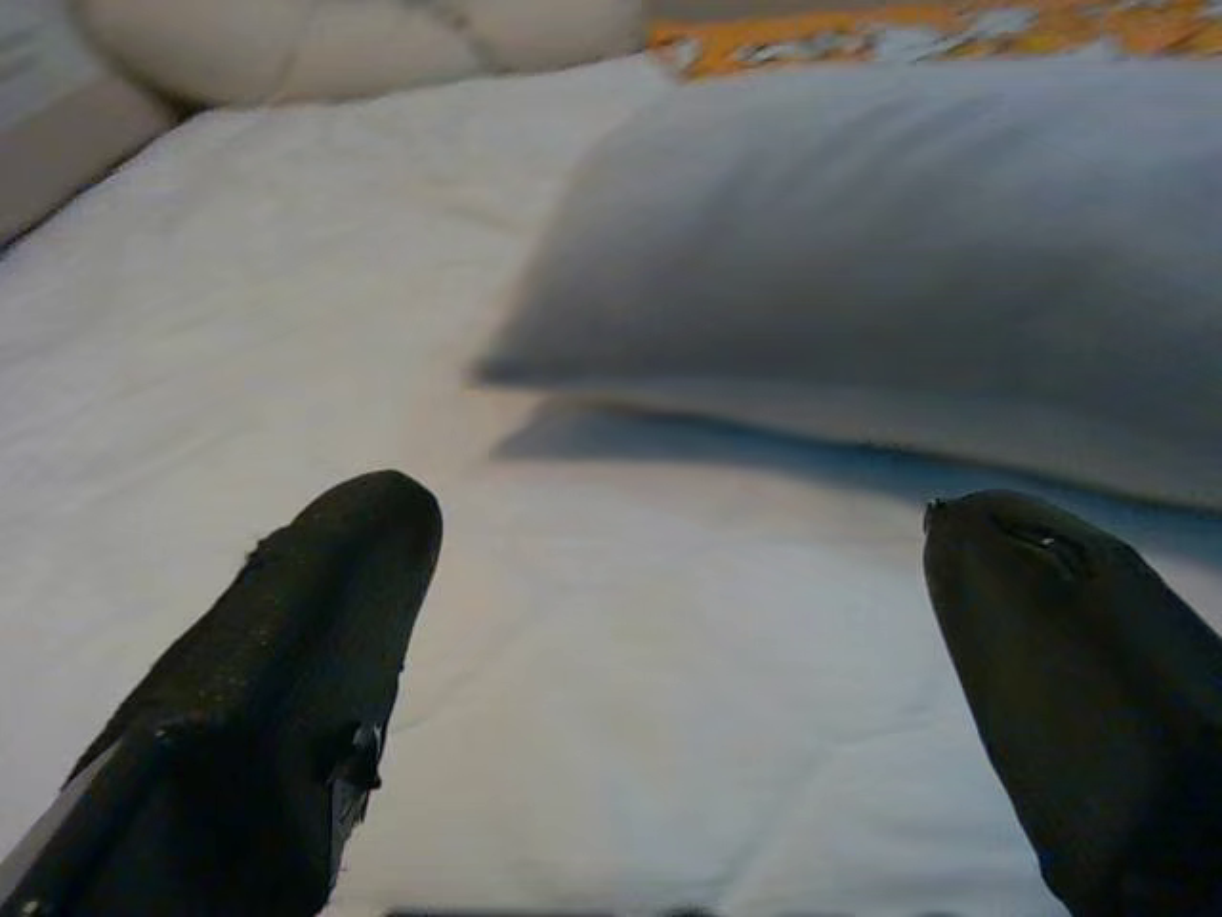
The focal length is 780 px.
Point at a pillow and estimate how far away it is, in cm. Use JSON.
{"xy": [218, 52], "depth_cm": 97.5}
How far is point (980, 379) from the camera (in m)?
0.291
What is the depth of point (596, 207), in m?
0.344
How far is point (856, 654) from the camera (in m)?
0.292
